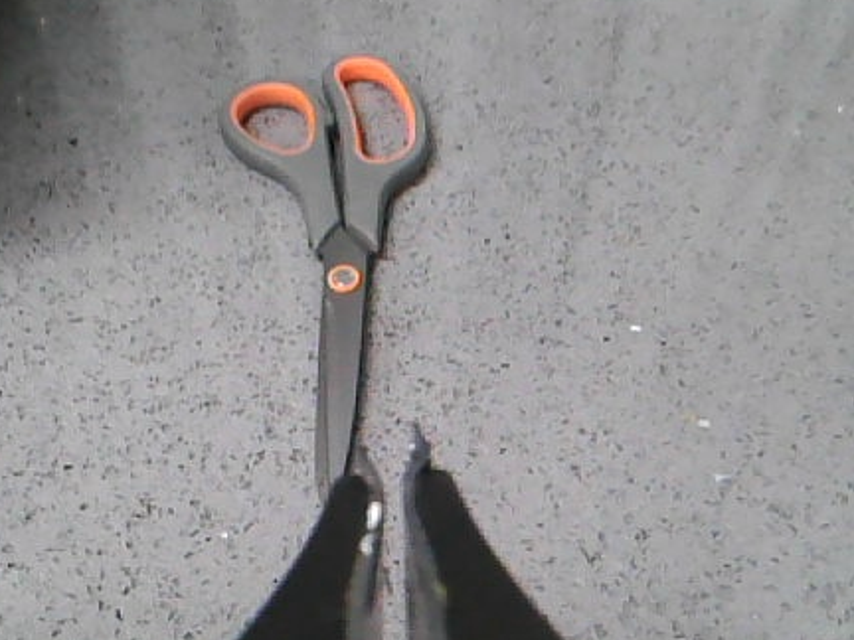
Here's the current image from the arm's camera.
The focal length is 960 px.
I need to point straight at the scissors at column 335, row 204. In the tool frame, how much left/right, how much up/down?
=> left by 17 mm; down by 23 mm
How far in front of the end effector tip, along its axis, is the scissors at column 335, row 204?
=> around 228 mm
